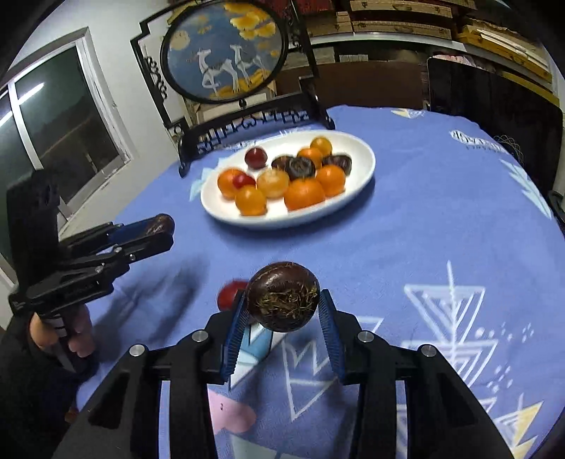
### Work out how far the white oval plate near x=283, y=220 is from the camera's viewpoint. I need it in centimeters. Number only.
21.7

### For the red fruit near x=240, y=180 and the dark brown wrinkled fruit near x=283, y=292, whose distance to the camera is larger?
red fruit

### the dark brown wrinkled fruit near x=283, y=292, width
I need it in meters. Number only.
0.038

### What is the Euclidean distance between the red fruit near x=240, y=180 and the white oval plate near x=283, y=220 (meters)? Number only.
0.105

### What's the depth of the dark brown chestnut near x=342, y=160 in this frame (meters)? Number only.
0.284

